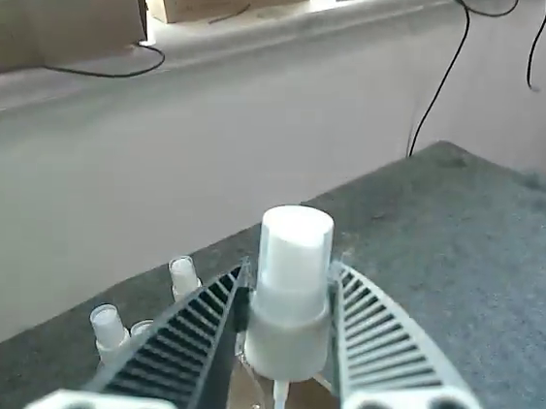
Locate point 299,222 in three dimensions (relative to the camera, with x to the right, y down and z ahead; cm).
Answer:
(0.7, 0.5, 11.3)

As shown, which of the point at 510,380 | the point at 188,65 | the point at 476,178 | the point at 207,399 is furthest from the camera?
the point at 476,178

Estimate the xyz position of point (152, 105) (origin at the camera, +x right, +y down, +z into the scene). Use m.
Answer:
(-0.122, -0.101, 0.444)

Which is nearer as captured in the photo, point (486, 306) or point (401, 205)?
point (486, 306)

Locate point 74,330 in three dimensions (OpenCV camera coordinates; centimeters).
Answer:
(-21.0, 13.3, 46.1)

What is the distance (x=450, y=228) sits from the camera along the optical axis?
1.826 ft

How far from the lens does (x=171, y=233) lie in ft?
1.715

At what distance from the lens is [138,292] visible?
49.7 cm

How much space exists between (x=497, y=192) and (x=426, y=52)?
22.6 cm

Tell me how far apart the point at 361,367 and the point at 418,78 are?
648 millimetres

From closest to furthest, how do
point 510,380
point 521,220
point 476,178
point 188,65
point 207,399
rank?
point 207,399
point 510,380
point 188,65
point 521,220
point 476,178

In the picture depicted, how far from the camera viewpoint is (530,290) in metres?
0.459

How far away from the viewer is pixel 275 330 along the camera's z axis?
0.116 m

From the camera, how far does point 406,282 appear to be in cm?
48.2

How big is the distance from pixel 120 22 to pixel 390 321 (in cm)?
33.7

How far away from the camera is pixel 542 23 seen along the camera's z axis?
792 mm

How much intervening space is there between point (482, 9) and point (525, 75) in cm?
23.3

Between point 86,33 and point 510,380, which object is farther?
point 510,380

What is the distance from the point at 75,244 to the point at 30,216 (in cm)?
5.5

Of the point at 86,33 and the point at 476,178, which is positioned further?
the point at 476,178

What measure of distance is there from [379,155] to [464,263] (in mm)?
239

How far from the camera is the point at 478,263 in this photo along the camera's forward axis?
1.636ft

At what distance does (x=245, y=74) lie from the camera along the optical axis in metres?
0.491
